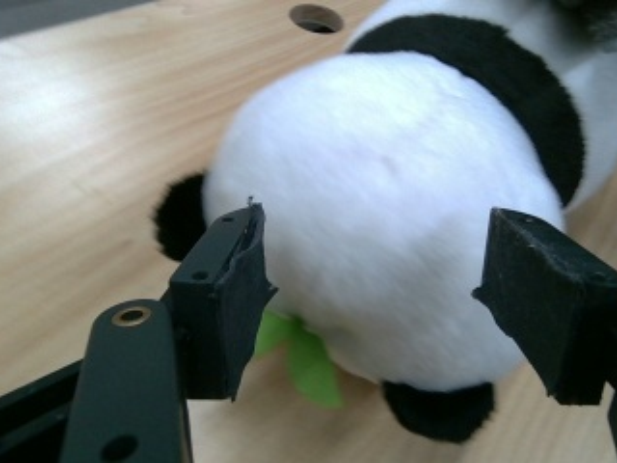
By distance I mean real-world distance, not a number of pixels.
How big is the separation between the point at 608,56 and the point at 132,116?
0.833ft

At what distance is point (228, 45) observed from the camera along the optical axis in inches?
12.77

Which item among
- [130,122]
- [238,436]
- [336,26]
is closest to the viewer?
[238,436]

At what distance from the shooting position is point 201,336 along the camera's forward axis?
0.244ft

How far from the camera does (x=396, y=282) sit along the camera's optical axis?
0.128 metres

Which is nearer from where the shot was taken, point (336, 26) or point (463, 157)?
point (463, 157)

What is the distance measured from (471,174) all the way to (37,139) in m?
0.234

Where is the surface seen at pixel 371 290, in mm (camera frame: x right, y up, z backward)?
(20, -18, -130)

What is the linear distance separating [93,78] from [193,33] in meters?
0.087

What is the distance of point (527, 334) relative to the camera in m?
0.078

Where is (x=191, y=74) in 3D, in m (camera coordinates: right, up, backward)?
(-0.081, 0.110, -0.297)

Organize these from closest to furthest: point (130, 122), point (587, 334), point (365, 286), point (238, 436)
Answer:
1. point (587, 334)
2. point (365, 286)
3. point (238, 436)
4. point (130, 122)

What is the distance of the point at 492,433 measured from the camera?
180mm

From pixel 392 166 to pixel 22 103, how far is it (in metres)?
0.240

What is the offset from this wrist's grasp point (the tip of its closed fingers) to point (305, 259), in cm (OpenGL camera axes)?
(-1.7, -0.1, -2.1)

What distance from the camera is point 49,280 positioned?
195 mm

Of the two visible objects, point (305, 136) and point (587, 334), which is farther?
point (305, 136)

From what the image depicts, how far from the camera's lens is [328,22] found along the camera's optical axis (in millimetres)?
381

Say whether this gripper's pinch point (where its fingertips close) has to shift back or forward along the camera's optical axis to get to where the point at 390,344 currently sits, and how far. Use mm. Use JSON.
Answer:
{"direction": "forward", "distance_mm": 24}

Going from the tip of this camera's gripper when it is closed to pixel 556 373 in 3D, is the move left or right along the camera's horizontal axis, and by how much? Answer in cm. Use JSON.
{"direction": "right", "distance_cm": 2.7}

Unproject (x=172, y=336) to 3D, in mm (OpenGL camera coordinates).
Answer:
(-21, -16, -66)

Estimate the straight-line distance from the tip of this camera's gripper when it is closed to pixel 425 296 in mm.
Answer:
28

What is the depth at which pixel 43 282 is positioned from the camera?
0.194 meters

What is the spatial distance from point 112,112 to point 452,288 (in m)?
0.232

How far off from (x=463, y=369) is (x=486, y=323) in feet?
0.058

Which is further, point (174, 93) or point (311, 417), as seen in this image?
point (174, 93)

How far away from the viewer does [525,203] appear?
13.4 centimetres
